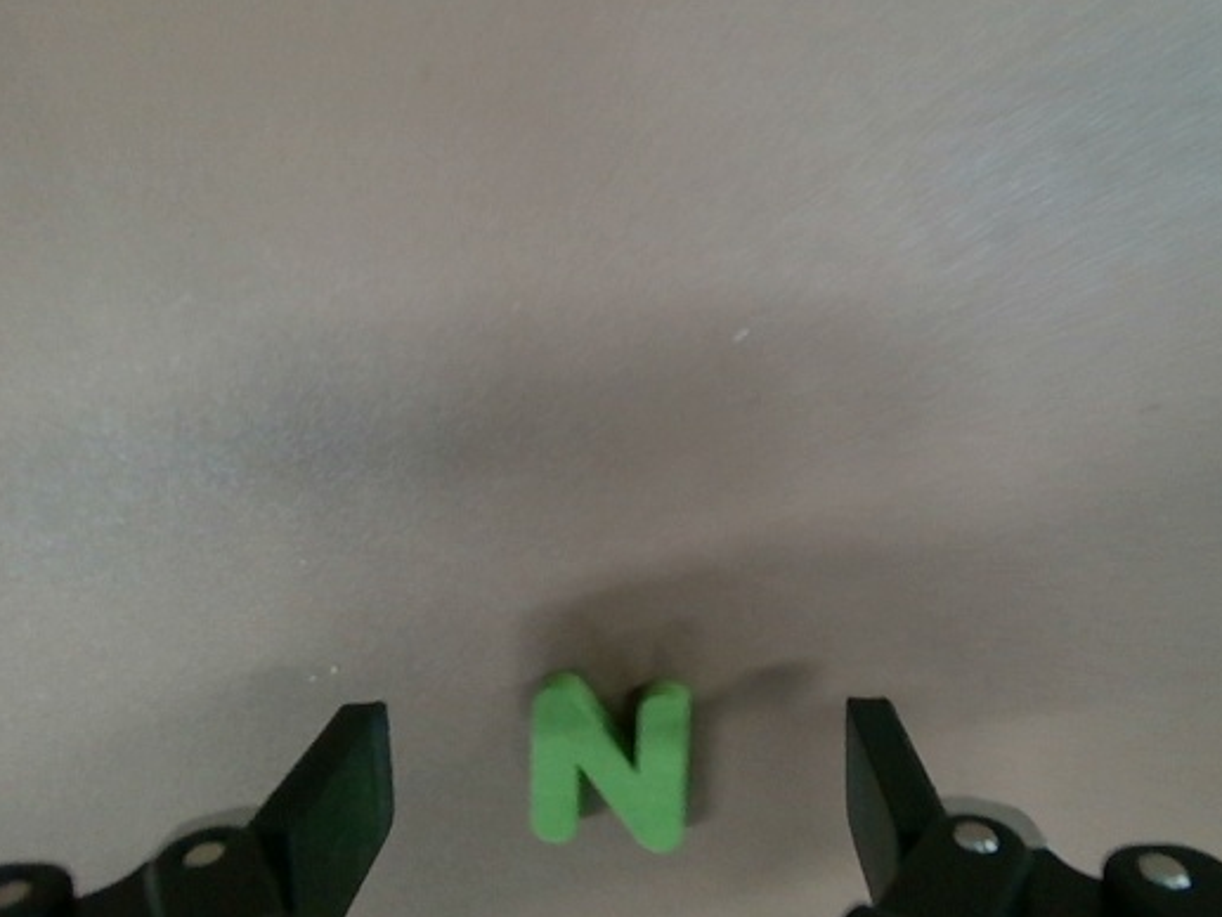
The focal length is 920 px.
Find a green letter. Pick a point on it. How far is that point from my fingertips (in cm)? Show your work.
Where the fingertips would meet: pixel (616, 729), depth ≈ 16.4 cm
Green letter: pixel (580, 748), depth ≈ 17.2 cm
Forward = object depth − fingertip depth = 17.2 − 16.4 = 0.8 cm
Right of the fingertips ≈ -0.7 cm
Down from the fingertips ≈ 0.7 cm
Straight-line distance = √(forward² + right² + down²) = √(0.8² + (-0.7)² + 0.7²) = 1.3 cm
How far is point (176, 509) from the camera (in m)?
0.184
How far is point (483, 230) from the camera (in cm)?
17.3
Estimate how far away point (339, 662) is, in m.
0.183
